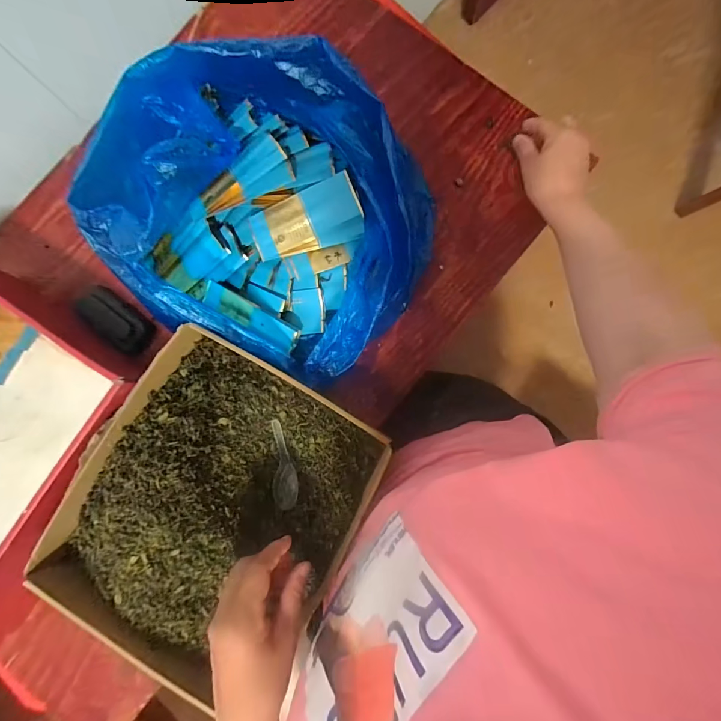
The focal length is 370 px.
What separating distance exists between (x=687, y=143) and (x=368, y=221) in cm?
115.9

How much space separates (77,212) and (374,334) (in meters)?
0.353

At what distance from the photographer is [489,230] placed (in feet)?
1.636

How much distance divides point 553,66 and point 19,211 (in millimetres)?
1369

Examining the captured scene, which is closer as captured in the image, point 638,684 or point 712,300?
point 638,684

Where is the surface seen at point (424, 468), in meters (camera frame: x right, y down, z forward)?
(0.074, 0.125, 0.431)

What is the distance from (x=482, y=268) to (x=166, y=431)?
425 mm

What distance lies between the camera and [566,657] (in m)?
0.160

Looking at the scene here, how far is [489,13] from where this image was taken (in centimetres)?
111.6

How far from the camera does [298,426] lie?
43.3 cm

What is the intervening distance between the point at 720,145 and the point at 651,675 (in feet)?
5.021

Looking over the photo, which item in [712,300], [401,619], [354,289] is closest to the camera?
[401,619]

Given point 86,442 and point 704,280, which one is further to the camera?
point 704,280

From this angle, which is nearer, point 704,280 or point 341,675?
point 341,675

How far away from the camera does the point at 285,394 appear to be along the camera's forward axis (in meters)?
0.435

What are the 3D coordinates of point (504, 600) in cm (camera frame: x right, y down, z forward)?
(7.4, 12.4, 19.3)

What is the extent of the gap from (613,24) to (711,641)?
60.57 inches

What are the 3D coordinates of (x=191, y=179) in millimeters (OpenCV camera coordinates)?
(-171, -184, 380)

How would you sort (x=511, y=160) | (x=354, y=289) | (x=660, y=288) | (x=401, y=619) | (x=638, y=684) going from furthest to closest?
(x=660, y=288) → (x=511, y=160) → (x=354, y=289) → (x=401, y=619) → (x=638, y=684)

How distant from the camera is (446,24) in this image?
1153mm

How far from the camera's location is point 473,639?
7.63 inches

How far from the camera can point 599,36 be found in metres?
1.075

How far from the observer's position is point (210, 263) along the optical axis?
0.460 meters
